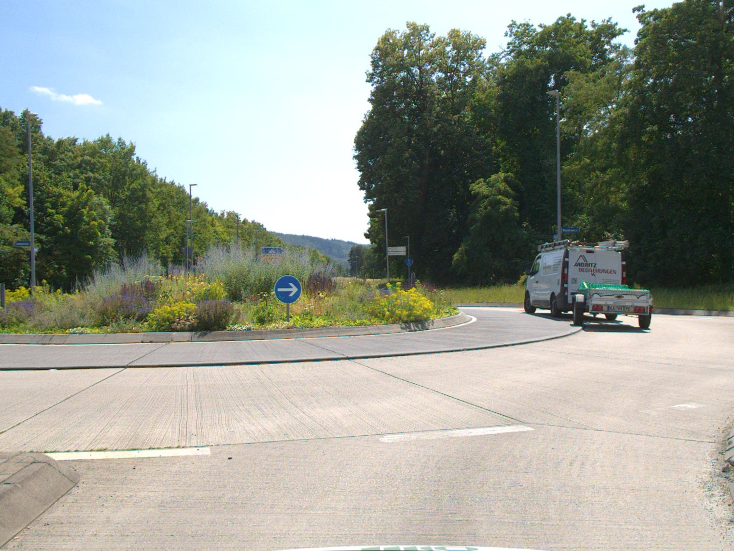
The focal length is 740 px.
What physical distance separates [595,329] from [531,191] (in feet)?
153

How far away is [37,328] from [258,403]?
8.95 metres

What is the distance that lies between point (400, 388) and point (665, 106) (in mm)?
38933

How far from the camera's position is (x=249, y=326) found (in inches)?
584

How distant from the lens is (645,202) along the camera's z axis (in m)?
41.3

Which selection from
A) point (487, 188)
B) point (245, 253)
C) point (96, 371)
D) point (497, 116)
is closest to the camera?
point (96, 371)

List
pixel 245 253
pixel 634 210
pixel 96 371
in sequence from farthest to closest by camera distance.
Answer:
pixel 634 210, pixel 245 253, pixel 96 371

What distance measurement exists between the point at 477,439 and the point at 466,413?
1312 millimetres

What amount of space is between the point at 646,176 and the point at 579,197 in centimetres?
1687

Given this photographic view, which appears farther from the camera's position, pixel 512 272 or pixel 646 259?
pixel 512 272

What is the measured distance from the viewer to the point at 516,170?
6860 cm

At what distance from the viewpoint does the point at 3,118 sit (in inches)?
2572

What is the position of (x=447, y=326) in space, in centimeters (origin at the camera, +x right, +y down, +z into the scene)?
(191, 115, 1744)

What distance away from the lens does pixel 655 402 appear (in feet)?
27.5

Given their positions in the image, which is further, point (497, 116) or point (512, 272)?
point (497, 116)

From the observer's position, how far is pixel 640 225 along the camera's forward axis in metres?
41.2

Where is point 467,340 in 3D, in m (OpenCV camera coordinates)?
(1.94, 1.20, 14.23)

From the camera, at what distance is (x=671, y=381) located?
986 cm

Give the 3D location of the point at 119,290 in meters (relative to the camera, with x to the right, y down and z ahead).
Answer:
(-5.93, 0.35, 17.86)

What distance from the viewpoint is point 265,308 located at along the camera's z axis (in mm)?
15877

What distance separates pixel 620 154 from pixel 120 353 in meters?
32.9

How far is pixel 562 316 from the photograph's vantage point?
21.1m

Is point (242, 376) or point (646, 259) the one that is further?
point (646, 259)
